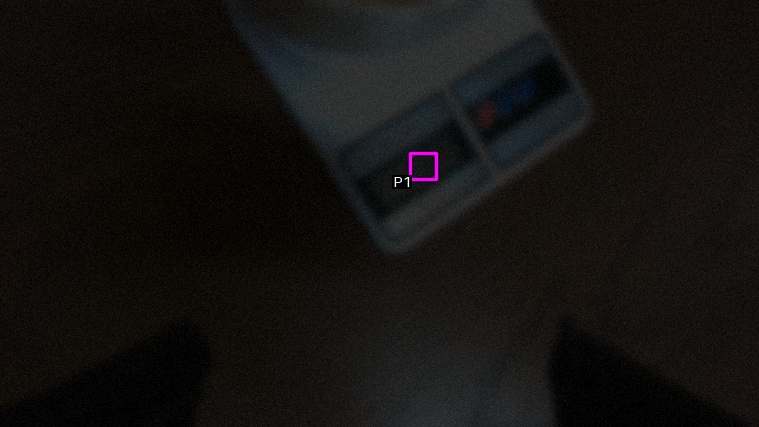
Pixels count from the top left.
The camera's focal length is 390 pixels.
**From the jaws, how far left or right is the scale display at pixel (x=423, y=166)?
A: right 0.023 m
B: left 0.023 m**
A

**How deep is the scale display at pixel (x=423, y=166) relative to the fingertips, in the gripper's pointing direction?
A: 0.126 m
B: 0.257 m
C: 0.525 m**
A

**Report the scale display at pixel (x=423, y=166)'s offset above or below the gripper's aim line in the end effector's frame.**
up 0.004 m

